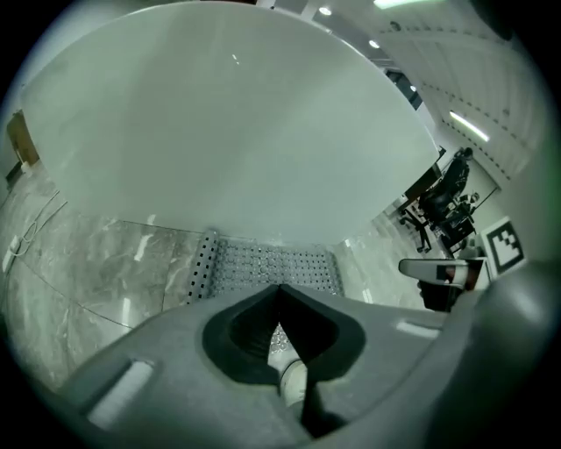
- Farther one, point (259, 247) or point (202, 185)?
- Point (259, 247)
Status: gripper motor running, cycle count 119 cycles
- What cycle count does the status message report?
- 119 cycles
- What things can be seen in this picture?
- A large white panel, a perforated grey mat-like item, a shiny marbled floor, a black office chair, a black-and-white square marker, a cable, ceiling lights and part of the gripper.
- camera to point (280, 227) distance pls
(Unit: cm)
- 45.4 centimeters
- Distance of the mat at (263, 263) from the lens in cm?
- 44.6 centimeters
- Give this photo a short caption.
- Fisheye gripper view of a white panel indoors
- What's the camera depth reading for point (212, 209) in cm?
- 35.2 centimeters
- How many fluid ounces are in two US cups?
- Two US cups hold 16 US fluid ounces.
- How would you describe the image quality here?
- The image is soft and strongly curved by a wide-angle lens, with dark corners and a greenish tint.
